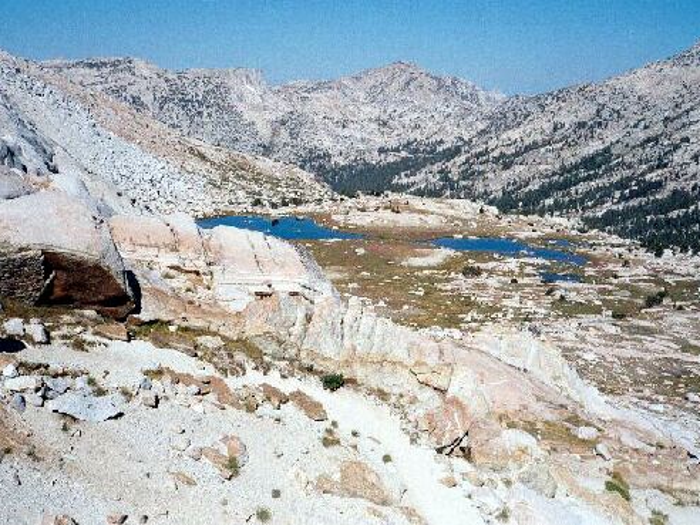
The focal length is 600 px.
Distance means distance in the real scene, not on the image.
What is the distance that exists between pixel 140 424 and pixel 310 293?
56.5 feet

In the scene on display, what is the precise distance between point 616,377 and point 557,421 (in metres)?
31.3

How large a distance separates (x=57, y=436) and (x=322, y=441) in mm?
11220

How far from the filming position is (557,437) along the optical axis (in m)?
31.5

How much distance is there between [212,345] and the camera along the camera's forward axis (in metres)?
32.2

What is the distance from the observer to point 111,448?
21398 millimetres

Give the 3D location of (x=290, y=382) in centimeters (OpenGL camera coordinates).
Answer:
(-313, -634, -3193)

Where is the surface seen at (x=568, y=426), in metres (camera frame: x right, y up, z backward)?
(11.91, -8.92, -32.67)

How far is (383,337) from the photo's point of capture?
36.2 m

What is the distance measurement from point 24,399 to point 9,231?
955 cm

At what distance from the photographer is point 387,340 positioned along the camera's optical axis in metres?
36.0

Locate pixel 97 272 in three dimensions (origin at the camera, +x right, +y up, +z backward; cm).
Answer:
(-1220, -48, -2924)

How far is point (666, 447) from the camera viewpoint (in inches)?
1325

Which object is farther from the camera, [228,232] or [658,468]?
[228,232]

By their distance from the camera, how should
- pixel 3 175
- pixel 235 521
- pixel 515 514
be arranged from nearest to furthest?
pixel 235 521 → pixel 515 514 → pixel 3 175

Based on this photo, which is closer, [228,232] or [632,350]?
[228,232]

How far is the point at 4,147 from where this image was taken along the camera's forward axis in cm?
6054

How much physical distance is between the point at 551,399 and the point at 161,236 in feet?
85.4

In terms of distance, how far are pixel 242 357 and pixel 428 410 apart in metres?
10.4

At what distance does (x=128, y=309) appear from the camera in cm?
3137

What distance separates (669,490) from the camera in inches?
1134

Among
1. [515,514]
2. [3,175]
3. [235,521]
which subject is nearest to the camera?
[235,521]

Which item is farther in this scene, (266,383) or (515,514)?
(266,383)
